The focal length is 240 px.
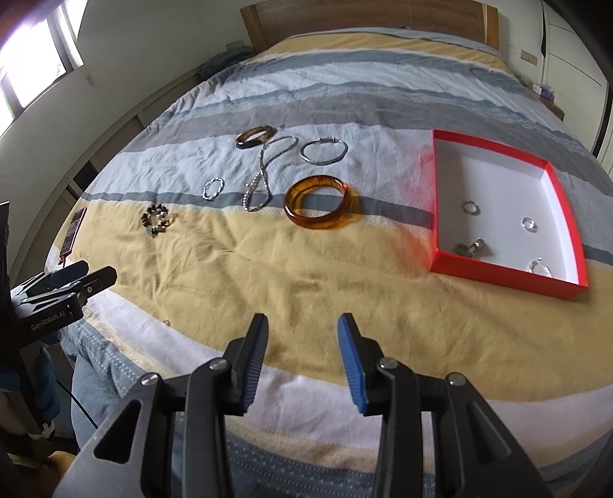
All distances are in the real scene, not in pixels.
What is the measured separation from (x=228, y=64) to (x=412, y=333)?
1975mm

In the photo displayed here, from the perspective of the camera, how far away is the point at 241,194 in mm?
303

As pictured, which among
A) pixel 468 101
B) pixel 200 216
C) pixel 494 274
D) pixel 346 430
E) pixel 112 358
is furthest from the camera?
pixel 468 101

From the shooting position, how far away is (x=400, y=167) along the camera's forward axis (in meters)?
0.271

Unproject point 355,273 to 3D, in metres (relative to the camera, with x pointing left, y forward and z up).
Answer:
(-0.045, 0.200, -0.013)

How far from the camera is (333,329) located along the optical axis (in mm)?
183

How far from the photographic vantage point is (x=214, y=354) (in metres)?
0.188

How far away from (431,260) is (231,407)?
0.200 m

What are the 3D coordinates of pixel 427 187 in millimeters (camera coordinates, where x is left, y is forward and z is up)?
(-150, 247, 86)

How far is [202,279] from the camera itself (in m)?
0.237

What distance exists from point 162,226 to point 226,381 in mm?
320

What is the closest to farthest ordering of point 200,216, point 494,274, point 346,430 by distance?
point 346,430
point 494,274
point 200,216

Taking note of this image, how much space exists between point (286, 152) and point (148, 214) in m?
0.253

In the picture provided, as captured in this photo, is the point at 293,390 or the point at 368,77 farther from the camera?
the point at 368,77

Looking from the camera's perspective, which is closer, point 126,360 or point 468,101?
point 126,360

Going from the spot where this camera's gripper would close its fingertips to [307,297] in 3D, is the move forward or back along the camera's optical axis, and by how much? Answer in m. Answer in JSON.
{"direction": "forward", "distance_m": 0.071}

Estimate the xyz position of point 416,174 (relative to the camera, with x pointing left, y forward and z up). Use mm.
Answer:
(-143, 260, 105)

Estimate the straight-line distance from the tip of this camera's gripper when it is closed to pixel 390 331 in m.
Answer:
0.082

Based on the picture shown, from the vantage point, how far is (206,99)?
0.692 m

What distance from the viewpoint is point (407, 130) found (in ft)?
1.028

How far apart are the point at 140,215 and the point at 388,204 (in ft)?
1.286

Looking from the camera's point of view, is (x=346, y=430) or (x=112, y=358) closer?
(x=346, y=430)

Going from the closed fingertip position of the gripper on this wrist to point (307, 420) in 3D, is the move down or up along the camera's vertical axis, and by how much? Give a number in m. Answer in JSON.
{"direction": "down", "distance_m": 0.086}

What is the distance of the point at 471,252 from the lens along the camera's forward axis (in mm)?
194

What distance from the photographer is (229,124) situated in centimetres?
47.2

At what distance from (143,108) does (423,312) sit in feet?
5.908

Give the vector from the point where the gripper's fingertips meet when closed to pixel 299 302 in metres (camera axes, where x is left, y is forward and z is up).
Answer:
(0.004, 0.071, -0.001)
